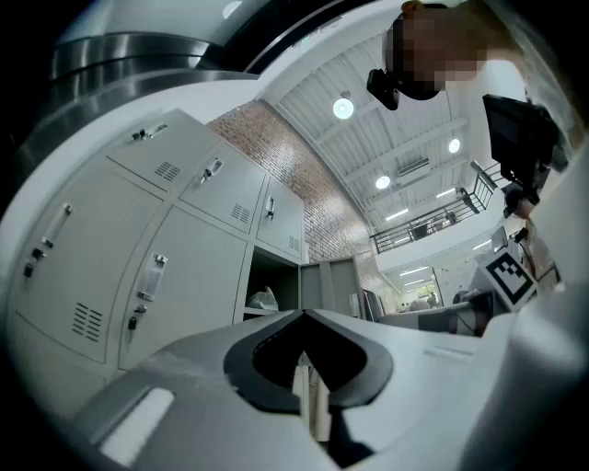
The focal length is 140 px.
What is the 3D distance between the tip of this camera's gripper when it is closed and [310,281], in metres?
0.48

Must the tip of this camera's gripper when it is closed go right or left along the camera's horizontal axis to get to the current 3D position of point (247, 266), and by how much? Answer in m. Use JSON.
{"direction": "left", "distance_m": 0.165}

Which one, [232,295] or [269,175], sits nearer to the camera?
[232,295]

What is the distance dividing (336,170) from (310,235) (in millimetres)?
3322

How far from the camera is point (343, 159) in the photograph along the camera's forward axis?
3859 mm

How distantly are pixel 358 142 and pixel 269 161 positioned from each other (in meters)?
3.38

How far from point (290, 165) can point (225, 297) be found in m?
2.02

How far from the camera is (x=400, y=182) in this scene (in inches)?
159.88

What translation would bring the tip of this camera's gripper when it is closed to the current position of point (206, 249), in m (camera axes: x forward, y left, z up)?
(0.232, 0.255, 0.018)

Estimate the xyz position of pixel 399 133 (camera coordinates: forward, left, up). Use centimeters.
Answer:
(299.3, -307.5, 307.7)

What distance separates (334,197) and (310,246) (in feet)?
6.16

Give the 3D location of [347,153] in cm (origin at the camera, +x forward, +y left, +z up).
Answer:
(369.2, -153.7, 253.7)

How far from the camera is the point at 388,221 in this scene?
17.417 feet

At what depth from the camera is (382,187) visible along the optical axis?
3.80 metres

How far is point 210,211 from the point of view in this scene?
1.282ft

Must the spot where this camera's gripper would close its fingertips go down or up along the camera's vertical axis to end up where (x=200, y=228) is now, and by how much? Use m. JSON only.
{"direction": "up", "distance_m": 0.077}

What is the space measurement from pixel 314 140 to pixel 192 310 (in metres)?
4.28

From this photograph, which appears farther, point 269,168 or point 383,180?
point 383,180

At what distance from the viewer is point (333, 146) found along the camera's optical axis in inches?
140.64

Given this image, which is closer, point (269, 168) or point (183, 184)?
point (183, 184)

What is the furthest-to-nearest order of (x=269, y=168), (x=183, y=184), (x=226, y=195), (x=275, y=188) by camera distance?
(x=269, y=168)
(x=275, y=188)
(x=226, y=195)
(x=183, y=184)

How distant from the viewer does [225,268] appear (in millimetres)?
364

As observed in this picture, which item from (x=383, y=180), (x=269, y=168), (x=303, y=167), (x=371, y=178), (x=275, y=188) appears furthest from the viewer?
(x=371, y=178)

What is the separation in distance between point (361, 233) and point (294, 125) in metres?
3.37

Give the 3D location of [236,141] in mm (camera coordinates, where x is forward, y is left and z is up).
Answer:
(1231, 639, 1014)

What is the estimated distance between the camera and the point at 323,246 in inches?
66.97

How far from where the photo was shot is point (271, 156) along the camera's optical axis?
161.5cm
